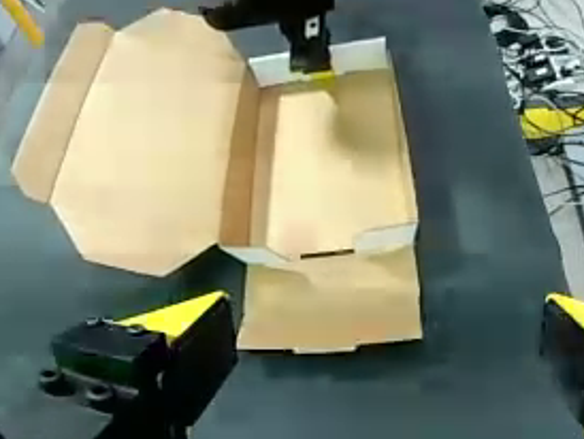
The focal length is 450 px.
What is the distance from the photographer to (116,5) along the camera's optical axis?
0.636m

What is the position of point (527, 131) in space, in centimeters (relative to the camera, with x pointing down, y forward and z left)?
(-23.1, 109.0, -63.9)

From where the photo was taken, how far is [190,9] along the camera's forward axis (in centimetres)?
56.1

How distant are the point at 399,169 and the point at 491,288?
12.5 centimetres

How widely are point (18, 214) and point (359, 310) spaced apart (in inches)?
17.22

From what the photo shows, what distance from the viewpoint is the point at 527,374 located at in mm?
275

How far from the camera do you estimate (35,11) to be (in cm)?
248.8

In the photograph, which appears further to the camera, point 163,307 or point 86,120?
point 163,307

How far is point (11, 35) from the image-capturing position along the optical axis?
2430 mm

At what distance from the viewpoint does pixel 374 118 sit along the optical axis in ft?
1.295

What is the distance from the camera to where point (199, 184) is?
13.67 inches

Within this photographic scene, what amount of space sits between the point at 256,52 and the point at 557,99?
1017 mm

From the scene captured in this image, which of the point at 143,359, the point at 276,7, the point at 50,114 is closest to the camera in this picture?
the point at 143,359

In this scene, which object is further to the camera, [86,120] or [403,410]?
[86,120]

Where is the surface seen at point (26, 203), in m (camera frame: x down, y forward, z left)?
(-0.004, 0.501, 0.339)

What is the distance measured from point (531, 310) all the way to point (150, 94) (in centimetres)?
35.2

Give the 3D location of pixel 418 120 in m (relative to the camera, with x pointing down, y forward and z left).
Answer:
(-0.088, 0.383, -0.112)

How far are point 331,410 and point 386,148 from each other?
22.1cm

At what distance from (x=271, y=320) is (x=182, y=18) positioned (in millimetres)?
298

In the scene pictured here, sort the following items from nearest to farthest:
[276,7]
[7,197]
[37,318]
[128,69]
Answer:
[276,7] → [128,69] → [37,318] → [7,197]

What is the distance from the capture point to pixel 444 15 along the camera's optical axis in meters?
0.426

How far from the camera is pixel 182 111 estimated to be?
14.55 inches
